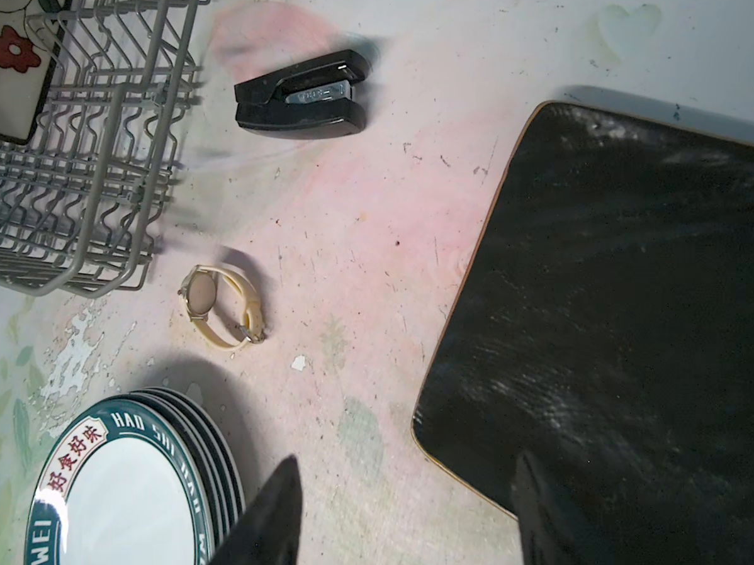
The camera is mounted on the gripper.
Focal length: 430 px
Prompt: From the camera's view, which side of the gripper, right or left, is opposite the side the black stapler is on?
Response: Right

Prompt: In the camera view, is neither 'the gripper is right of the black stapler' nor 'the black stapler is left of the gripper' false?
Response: Yes

